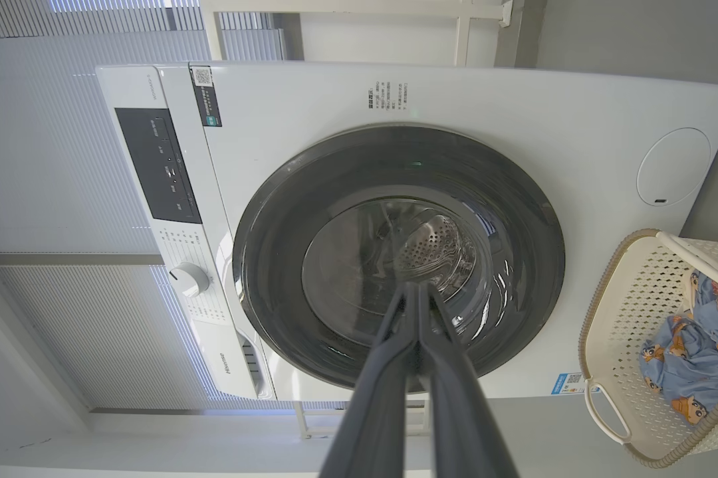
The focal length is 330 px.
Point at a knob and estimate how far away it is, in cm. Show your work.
Position in the image: (188, 279)
Edges: (179, 264), (199, 294)
Apparent size = √((199 - 179)² + (294 - 264)²) = 36 px
Actual size ≈ 5.3 cm
Distance from the camera = focal length × actual size / apparent size = 330 × 5.3 / 36 = 48.6 cm
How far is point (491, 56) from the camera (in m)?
1.151
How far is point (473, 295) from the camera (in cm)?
55.2
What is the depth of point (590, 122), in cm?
40.3
